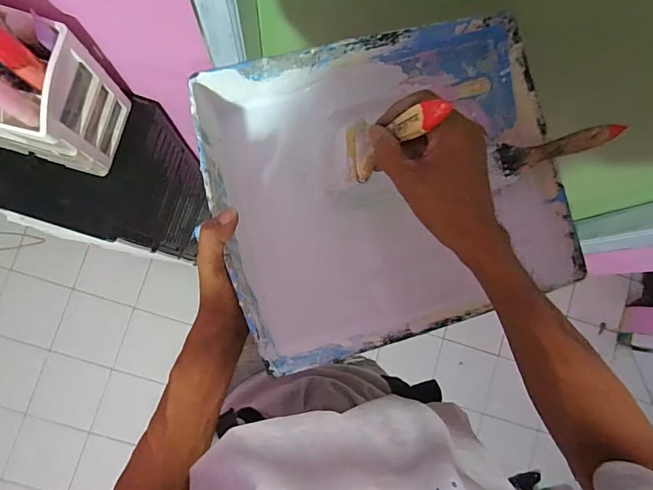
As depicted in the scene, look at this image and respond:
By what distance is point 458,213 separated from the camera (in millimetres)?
321

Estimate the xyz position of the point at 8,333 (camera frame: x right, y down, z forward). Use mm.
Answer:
(-1523, 425, 2042)

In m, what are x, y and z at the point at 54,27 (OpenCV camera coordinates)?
(-0.406, -0.325, 0.648)

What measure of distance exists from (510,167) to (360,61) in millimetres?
191

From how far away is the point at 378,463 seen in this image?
0.318 m

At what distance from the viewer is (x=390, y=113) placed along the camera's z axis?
0.352 metres

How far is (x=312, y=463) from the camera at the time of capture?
0.328 metres

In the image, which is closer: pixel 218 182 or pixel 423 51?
pixel 218 182

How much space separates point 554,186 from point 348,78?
24.6 cm

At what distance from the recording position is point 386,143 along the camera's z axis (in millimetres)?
341

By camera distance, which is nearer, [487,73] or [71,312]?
[487,73]

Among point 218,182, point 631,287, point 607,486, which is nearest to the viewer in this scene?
point 607,486

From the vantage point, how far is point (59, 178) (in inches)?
37.36

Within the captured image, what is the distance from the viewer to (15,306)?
2.050 meters

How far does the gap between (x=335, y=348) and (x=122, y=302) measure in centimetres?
197.7

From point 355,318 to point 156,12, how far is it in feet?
4.267

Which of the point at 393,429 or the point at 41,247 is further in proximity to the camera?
the point at 41,247

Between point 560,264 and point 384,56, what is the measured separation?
0.288 metres

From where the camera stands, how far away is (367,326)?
44.6 centimetres

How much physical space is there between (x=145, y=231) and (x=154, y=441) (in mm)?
749

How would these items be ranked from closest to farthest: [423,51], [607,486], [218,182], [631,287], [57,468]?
[607,486]
[218,182]
[423,51]
[57,468]
[631,287]

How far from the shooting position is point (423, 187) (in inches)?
12.84

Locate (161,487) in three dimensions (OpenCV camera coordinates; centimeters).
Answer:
(-14.0, 20.6, 36.1)
